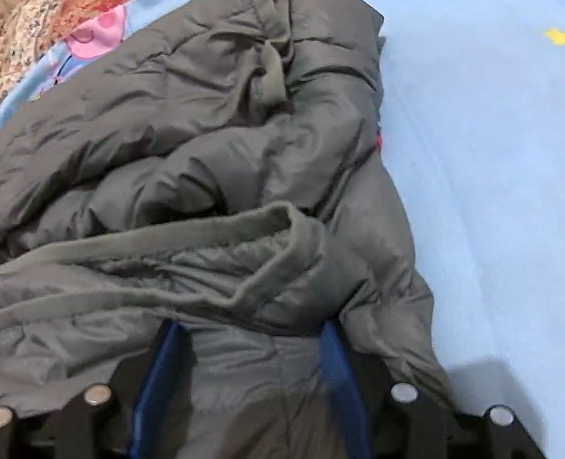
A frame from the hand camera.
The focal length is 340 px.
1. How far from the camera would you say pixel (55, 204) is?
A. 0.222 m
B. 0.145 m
B
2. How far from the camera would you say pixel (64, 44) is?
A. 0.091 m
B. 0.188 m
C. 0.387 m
C
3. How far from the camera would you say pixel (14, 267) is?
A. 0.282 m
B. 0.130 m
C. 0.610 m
B
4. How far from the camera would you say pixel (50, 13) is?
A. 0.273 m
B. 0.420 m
B
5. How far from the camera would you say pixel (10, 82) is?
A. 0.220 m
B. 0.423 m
B
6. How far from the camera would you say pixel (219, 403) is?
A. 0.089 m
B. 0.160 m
A
